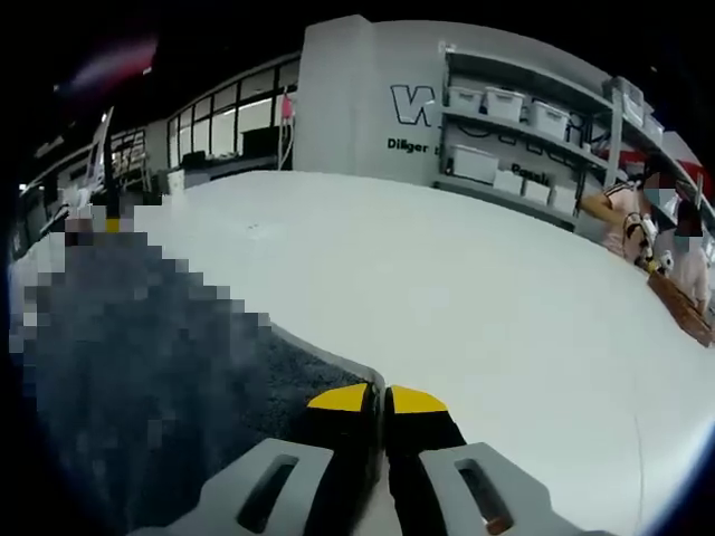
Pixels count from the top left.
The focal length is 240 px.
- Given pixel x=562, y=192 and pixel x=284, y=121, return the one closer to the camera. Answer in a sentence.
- That's pixel x=562, y=192.
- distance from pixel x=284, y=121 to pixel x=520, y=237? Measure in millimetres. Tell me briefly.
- 2730 mm
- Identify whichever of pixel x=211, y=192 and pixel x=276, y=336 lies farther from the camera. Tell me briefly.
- Pixel x=211, y=192, I'd say.
